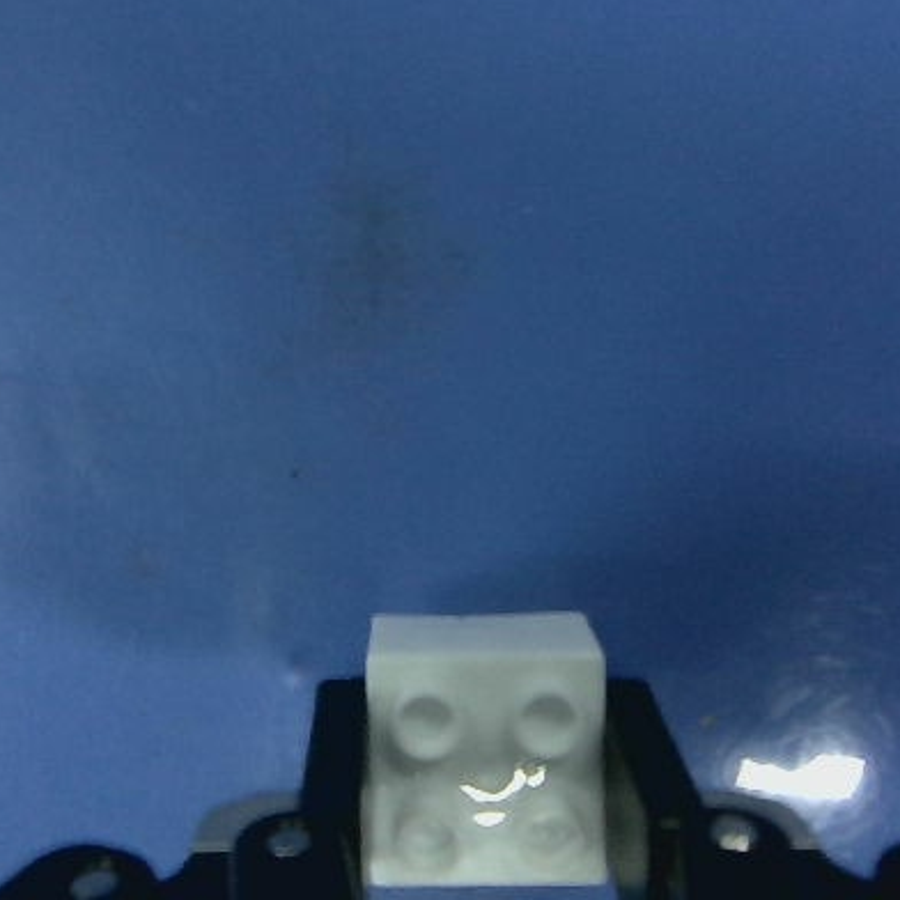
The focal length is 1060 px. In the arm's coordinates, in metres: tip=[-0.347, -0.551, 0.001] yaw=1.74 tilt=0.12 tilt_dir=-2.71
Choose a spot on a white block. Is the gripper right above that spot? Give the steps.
White block: at (483, 790)
Spot straight below the gripper: (492, 735)
Error right in the picture ≈ -0.002 m
Error up in the picture ≈ -0.002 m
Picture right, in the arm's axes = (cos(yaw), sin(yaw)) = (cos(1.74), sin(1.74)) = (-0.168, 0.986)
Picture up, in the arm's axes = (-sin(yaw), cos(yaw)) = (-0.986, -0.168)
Move = error right * picture right + error up * picture up = -0.002 * (-0.168, 0.986) + (-0.002) * (-0.986, -0.168) = (0.002, -0.002) m
Target = tip + move = (-0.347, -0.551) + (0.002, -0.002) = (-0.345, -0.553) m
Length of the move = sqrt(0.002^2 + (-0.002)^2) = 0.003 m
Lined up (within 0.02 m)? 0.003 < 0.02, so yes
